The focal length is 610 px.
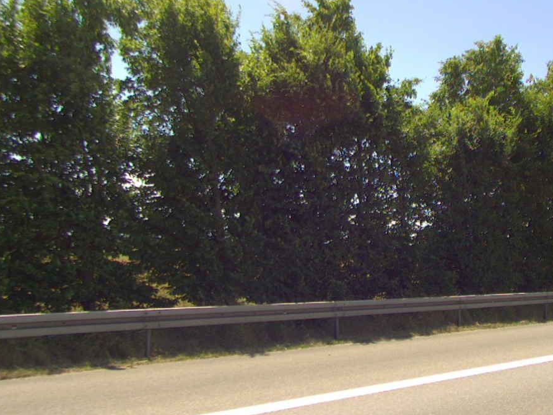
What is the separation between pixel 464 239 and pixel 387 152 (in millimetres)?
4100

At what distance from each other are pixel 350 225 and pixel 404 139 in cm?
317

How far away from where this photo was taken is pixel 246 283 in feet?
46.4

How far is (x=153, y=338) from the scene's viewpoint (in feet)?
39.2

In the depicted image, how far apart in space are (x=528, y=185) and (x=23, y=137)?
17383 mm

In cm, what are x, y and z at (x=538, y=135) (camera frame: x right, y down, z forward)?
(924, -242, 2128)

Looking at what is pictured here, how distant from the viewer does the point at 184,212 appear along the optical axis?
13542 mm

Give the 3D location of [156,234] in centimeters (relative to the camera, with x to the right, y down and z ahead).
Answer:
(-264, 60, 1388)

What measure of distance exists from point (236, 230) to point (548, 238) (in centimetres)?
1271

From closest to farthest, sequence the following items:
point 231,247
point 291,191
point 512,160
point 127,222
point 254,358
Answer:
1. point 254,358
2. point 127,222
3. point 231,247
4. point 291,191
5. point 512,160

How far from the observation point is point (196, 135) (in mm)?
14584

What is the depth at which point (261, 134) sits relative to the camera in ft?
48.4

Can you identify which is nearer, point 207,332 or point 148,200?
point 207,332

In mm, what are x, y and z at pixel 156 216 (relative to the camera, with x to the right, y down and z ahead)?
(-2479, 195, 13132)

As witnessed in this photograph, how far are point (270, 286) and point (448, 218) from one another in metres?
6.58

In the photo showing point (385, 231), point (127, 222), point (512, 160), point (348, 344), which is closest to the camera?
point (348, 344)

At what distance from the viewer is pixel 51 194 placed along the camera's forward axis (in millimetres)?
12147

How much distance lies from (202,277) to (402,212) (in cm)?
688

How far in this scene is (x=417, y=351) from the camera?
10.1 m

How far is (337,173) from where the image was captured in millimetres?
15856

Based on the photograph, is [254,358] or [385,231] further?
[385,231]

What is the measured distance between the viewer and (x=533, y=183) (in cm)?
2155

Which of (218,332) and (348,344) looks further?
(218,332)
